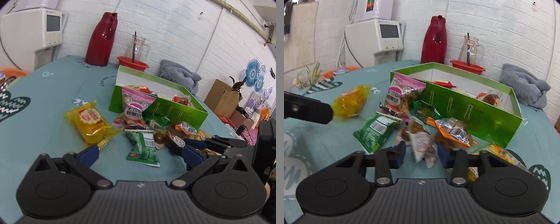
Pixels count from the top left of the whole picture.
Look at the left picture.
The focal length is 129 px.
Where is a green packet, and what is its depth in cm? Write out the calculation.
Position in the image: (143, 146)
Endpoints: (142, 132), (143, 164)
Size in pixels = sqrt((143 - 142)^2 + (164 - 132)^2) = 32 px
Real size: about 5.7 cm
Distance = focal length * real size / size in pixels = 129 * 5.7 / 32 = 23.0 cm
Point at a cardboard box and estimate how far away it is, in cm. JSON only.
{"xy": [220, 98], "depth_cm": 83.2}
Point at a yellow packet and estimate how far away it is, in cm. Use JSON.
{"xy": [91, 123], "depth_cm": 18.5}
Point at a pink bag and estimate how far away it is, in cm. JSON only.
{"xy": [134, 104], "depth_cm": 26.3}
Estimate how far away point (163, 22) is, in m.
0.634
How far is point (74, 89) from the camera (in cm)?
33.0
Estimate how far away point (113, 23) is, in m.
0.513
